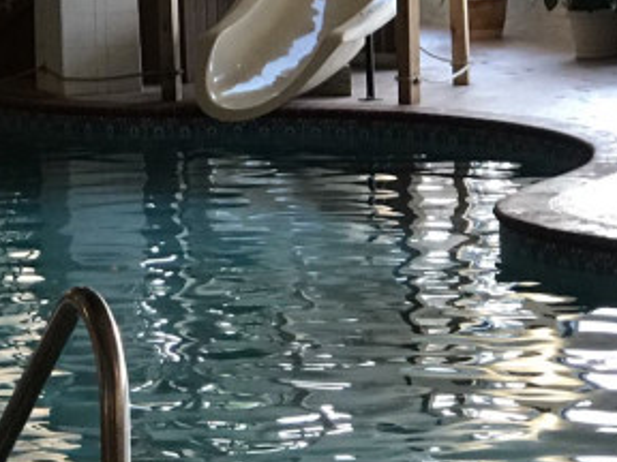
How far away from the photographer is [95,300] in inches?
114

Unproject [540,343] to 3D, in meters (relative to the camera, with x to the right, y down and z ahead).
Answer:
(0.76, 0.37, 6.93)

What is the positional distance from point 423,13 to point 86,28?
13.2 ft

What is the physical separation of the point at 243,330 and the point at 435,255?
1.36 metres

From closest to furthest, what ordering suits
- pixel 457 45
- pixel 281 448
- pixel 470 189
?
1. pixel 281 448
2. pixel 470 189
3. pixel 457 45

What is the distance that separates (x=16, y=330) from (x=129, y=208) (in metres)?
2.44

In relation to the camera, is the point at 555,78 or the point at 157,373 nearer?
the point at 157,373

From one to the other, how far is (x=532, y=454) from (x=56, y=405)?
1.50 metres

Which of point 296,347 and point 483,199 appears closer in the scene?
point 296,347

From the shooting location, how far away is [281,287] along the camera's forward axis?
308 inches

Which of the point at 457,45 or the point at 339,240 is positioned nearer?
the point at 339,240

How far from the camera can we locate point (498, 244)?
27.8 ft

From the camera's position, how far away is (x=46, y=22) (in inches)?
505

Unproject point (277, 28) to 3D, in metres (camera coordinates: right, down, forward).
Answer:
(-0.18, -1.14, 11.71)

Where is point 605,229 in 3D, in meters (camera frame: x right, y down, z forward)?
(1.10, 0.00, 7.88)

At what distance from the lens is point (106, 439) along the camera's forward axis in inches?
109

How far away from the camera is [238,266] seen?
8266 millimetres

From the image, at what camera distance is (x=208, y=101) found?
11.1 m

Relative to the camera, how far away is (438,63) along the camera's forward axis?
13.7 metres

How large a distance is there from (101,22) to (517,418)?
7.06 metres

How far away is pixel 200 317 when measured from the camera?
738 cm

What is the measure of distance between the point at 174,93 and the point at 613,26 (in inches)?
124

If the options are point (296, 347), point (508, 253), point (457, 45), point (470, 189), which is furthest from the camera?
point (457, 45)
